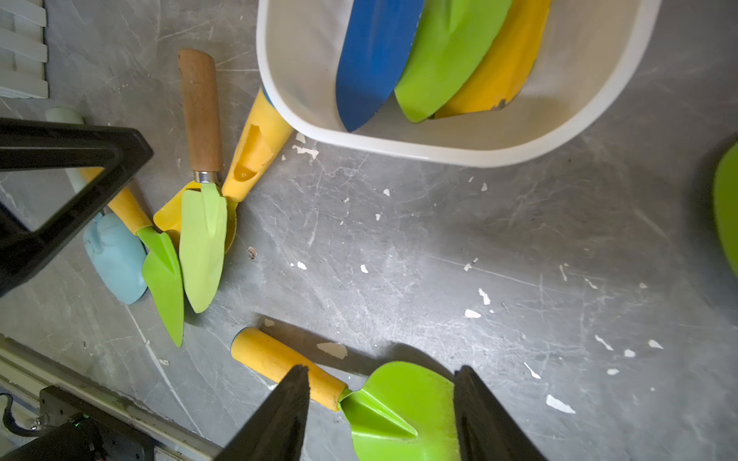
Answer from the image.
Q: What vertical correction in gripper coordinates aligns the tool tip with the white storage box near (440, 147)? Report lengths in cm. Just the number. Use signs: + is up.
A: 6.9
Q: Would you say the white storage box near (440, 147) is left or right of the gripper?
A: right
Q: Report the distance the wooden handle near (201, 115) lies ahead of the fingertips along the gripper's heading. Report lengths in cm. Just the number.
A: 14.8
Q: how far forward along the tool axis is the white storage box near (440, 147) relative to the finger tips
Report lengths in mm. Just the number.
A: 49
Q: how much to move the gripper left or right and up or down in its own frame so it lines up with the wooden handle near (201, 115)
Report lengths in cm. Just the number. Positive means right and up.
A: -13.1, 7.3
